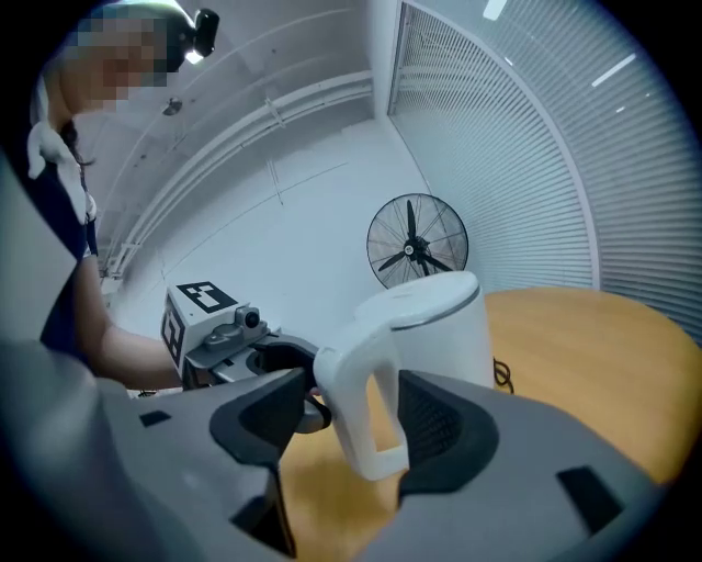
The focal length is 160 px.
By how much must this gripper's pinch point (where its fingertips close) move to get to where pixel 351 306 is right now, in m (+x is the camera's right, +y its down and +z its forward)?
(0.012, 0.185, 1.525)

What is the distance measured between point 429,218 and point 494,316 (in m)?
0.797

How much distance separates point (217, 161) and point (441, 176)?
217.4 centimetres

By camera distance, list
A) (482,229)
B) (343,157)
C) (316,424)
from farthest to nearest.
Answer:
(343,157)
(482,229)
(316,424)

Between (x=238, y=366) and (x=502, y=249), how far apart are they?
3.709 ft

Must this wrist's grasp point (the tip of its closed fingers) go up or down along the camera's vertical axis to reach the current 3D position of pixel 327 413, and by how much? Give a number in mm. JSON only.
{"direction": "down", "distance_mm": 40}

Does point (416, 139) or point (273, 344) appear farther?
point (416, 139)

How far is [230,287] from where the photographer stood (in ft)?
5.616

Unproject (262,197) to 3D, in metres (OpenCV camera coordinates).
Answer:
(-0.985, -0.959, 1.600)

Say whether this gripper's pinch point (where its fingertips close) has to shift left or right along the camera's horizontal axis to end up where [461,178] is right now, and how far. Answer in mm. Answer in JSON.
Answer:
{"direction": "right", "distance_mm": 696}

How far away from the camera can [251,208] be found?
5.308ft

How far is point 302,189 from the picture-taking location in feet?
5.152

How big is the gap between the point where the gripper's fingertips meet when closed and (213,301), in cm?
14.7

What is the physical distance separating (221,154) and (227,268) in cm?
127.4

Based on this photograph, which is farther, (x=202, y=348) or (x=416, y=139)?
(x=416, y=139)

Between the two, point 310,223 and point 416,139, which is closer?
point 416,139

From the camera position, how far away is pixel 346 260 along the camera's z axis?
1.598 m

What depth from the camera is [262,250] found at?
5.420 feet

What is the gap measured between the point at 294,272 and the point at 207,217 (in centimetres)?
145.8

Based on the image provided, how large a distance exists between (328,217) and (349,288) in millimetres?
731

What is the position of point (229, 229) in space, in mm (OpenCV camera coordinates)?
(-1433, -627, 1654)

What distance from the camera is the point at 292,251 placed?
1.632m

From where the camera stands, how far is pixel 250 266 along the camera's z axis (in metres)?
1.675

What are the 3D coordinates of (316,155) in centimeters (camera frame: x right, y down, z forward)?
(-37.7, -139.1, 152.4)

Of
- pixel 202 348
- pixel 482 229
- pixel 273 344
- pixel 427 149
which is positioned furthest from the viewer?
pixel 427 149

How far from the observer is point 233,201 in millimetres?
1621

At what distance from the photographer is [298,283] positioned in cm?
165.5
